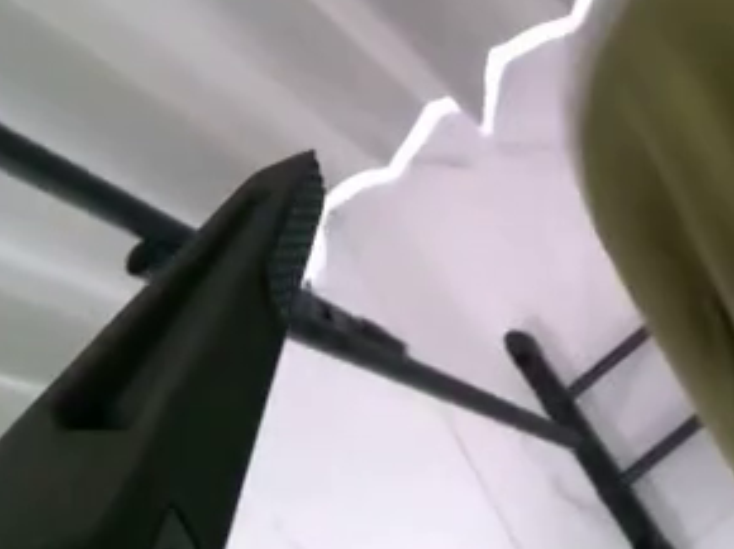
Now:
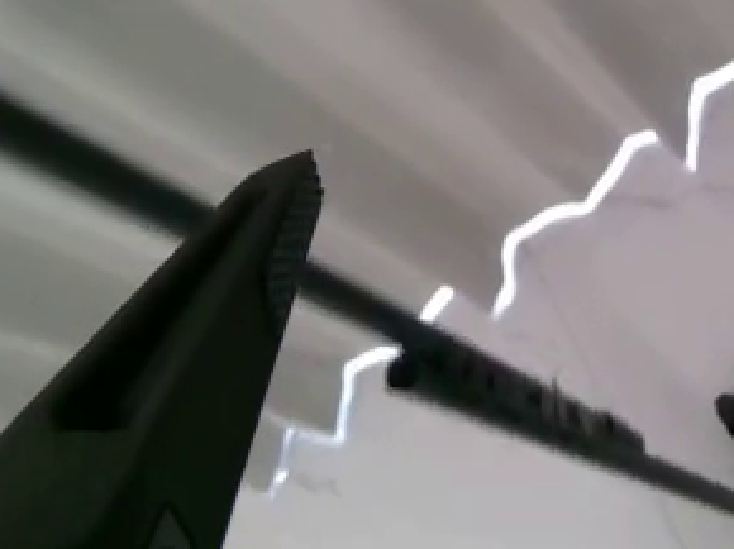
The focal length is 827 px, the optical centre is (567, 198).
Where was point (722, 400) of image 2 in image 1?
[510, 336]
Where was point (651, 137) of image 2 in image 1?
[451, 105]
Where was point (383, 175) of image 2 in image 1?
[179, 135]
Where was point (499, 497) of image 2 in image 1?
[307, 446]
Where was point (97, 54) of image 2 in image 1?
out of view
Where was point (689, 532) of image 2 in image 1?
[483, 458]
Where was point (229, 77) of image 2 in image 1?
[5, 30]
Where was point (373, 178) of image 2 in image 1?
[168, 137]
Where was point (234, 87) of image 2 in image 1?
[11, 41]
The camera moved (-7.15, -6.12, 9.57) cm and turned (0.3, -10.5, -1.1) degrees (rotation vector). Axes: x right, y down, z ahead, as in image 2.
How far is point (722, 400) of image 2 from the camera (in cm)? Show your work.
In image 1: (510, 336)
Lens distortion: small
Without the rotation = (510, 336) rotated by (-0.3, 10.5, 1.1) degrees = (659, 341)
Disparity in x = 659 - 722 = -63 px
Pixels from centre = 659 - 567 = 92 px
Depth = (focal length · move right - pixels from centre · move ahead) / disparity = (827 · (-7.15) - 92 · 9.57) / (-63) = (-5913.05 - 880.44) / (-63) = -6793.49 / (-63) = 107.8 cm
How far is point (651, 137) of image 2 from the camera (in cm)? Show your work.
In image 1: (451, 105)
Lens distortion: small
Without the rotation = (451, 105) rotated by (-0.3, 10.5, 1.1) degrees = (605, 109)
Disparity in x = 605 - 651 = -46 px
Pixels from centre = 605 - 567 = 38 px
Depth = (focal length · move right - pixels from centre · move ahead) / disparity = (827 · (-7.15) - 38 · 9.57) / (-46) = (-5913.05 - 363.66) / (-46) = -6276.71 / (-46) = 136.5 cm
